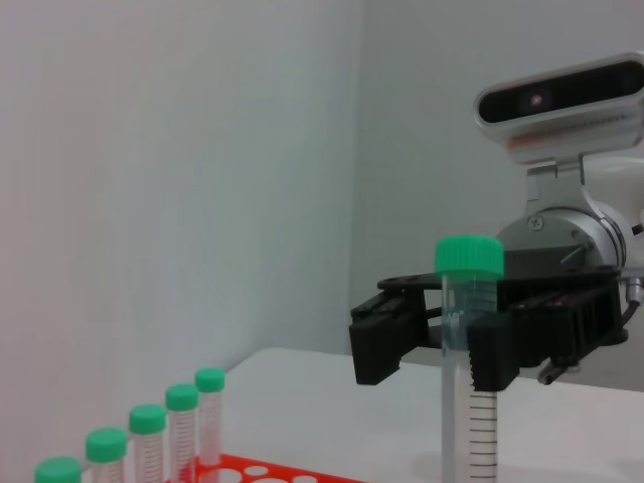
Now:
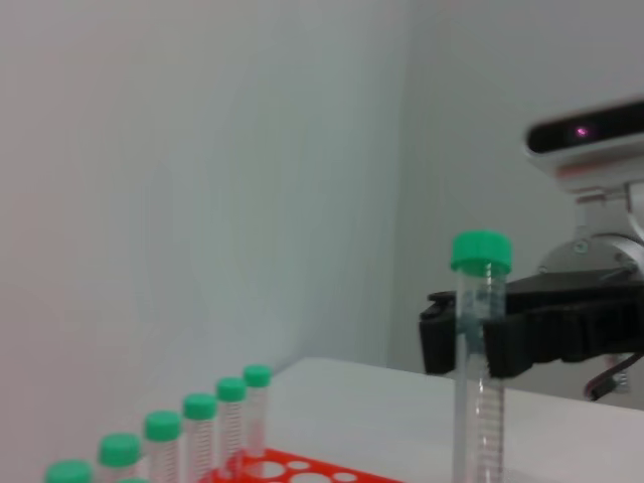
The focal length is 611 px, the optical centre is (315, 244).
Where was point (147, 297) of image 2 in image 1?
[84, 302]
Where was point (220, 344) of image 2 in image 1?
[169, 345]
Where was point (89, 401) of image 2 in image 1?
[24, 420]
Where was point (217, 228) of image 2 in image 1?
[160, 224]
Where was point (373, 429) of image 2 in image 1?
[332, 423]
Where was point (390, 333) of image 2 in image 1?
[345, 319]
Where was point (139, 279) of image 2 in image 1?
[74, 283]
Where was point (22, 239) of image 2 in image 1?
out of view
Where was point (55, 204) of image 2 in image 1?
out of view
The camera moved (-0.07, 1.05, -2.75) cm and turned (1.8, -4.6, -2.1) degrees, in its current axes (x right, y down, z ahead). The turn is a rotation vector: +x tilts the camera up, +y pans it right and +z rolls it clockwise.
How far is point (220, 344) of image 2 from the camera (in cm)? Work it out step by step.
In image 1: (169, 345)
Lens distortion: small
Corrected for the turn = (169, 345) rotated by (-1.8, 4.6, 2.1) degrees = (215, 359)
Parallax in y = 359 - 344 = 15 px
Pixels from centre = 359 - 244 = 115 px
Depth = (focal length · move down - pixels from centre · move ahead) / parallax = (611 · 1.05 - 115 · (-2.75)) / 15 = (641.55 - (-316.25)) / 15 = 957.8 / 15 = 63.9 cm
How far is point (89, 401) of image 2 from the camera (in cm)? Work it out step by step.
In image 1: (24, 420)
Lens distortion: small
Corrected for the turn = (24, 420) rotated by (-1.8, 4.6, 2.1) degrees = (73, 425)
Parallax in y = 425 - 401 = 24 px
Pixels from centre = 425 - 244 = 181 px
Depth = (focal length · move down - pixels from centre · move ahead) / parallax = (611 · 1.05 - 181 · (-2.75)) / 24 = (641.55 - (-497.75)) / 24 = 1139.3 / 24 = 47.5 cm
